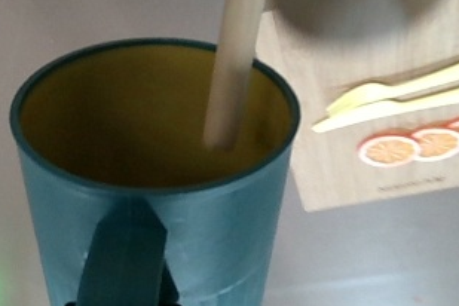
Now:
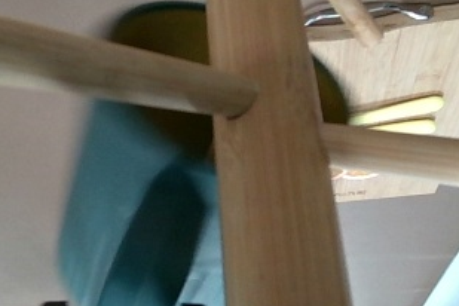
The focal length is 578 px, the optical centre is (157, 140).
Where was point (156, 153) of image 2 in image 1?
moved
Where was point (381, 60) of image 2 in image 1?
[445, 4]
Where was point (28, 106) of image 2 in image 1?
hidden
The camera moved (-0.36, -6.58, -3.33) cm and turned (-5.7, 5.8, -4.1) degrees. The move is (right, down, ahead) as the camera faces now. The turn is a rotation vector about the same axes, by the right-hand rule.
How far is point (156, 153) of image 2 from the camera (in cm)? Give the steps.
In image 1: it moved, so can't triangulate
Depth ≈ 14.2 cm
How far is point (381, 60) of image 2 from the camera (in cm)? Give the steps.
In image 1: (445, 4)
Lens distortion: small
Without the rotation = (445, 4) rotated by (5.7, -5.8, 4.1) degrees = (392, -32)
Parallax in y = -32 - 60 = -92 px
Pixels from centre = -32 - 140 = -172 px
Depth = (focal length · move down - pixels from centre · move ahead) / parallax = (578 · (-6.58) - (-172) · (-3.33)) / (-92) = (-3803.24 - 572.76) / (-92) = -4376 / (-92) = 47.6 cm
